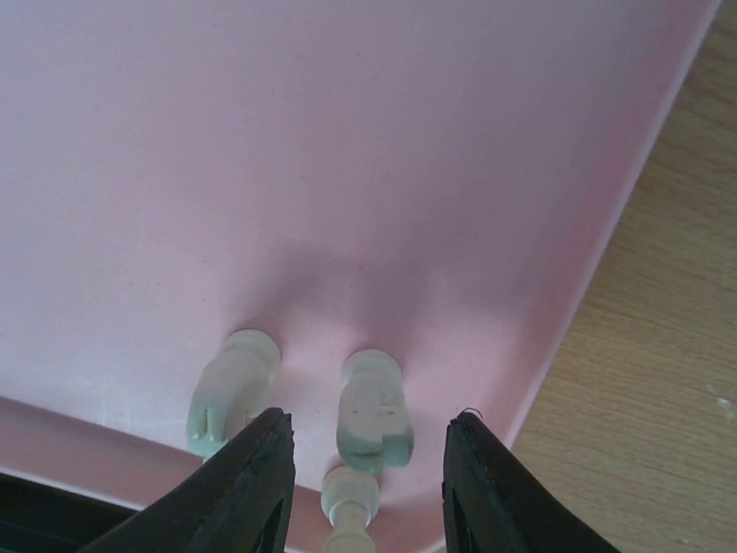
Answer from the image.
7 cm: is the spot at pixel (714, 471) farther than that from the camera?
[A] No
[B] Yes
B
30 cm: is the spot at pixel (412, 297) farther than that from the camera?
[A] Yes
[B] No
B
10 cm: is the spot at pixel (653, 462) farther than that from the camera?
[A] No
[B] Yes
B
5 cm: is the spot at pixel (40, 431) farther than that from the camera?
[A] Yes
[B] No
A
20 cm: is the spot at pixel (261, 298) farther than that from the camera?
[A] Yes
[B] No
B
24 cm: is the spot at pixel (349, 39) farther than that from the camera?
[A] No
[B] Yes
A
